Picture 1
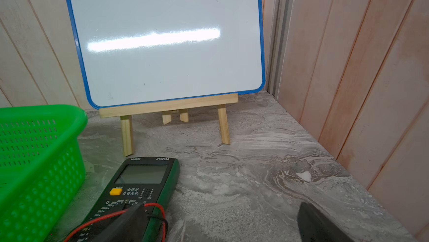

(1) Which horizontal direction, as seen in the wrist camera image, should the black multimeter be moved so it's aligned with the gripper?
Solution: right
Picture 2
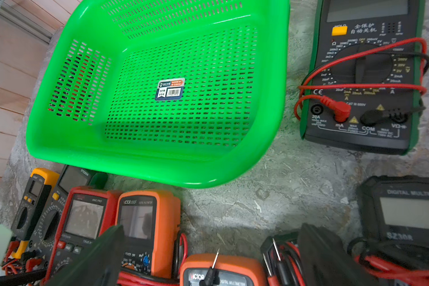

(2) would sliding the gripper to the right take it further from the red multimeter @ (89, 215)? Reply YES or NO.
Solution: YES
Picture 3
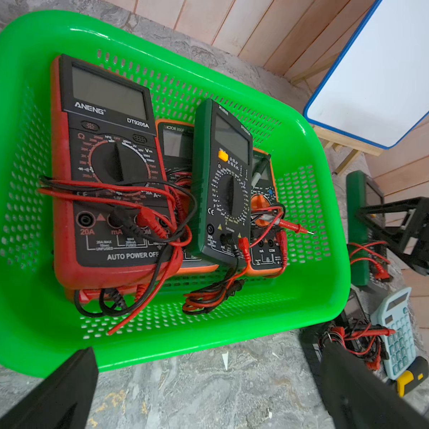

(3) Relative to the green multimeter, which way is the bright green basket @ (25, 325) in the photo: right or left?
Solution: left
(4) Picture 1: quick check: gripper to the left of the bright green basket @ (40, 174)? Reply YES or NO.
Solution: NO
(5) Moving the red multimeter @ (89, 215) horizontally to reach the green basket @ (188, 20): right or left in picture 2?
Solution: right
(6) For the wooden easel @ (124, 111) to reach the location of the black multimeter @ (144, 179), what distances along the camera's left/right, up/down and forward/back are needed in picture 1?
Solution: right 2.1 in, then down 3.5 in, then back 1.7 in
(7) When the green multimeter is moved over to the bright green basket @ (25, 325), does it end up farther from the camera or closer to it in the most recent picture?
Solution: closer
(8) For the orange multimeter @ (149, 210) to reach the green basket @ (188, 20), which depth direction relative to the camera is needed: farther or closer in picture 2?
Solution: farther
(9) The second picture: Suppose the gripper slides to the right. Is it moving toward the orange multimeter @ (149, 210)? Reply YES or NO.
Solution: NO
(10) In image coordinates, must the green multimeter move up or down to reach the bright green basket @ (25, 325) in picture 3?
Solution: down
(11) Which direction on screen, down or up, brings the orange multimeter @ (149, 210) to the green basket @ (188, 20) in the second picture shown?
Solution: up
